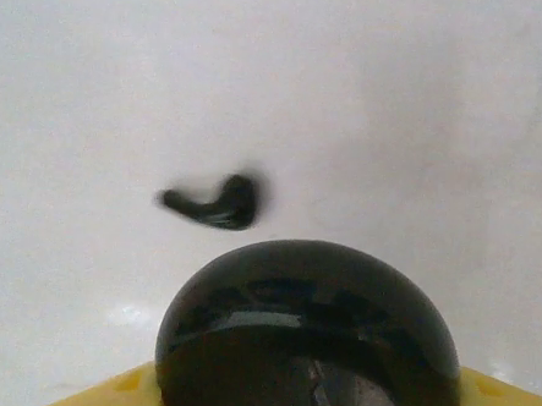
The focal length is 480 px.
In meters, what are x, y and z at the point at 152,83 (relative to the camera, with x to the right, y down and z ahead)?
(-0.035, -0.035, 0.146)

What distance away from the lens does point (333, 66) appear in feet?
0.431

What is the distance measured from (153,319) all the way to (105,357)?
2.7 cm

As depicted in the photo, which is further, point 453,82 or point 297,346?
point 453,82

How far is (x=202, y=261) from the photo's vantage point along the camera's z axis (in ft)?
0.512

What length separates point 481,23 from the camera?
11.9cm

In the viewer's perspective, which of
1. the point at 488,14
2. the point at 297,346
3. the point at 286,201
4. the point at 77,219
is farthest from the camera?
the point at 77,219

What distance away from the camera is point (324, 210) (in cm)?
14.2

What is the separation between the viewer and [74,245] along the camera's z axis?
16.7 centimetres

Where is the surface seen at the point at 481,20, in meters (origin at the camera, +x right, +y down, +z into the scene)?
(0.054, -0.047, 0.119)

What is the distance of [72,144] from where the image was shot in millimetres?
158

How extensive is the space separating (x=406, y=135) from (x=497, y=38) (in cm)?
3.3

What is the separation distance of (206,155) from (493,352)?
10.6 cm

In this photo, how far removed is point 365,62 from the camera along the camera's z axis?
5.07 inches

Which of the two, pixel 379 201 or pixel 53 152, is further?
pixel 53 152

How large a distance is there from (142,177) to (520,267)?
11.7 centimetres

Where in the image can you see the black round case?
(308, 347)

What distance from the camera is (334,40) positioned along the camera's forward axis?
0.425 feet
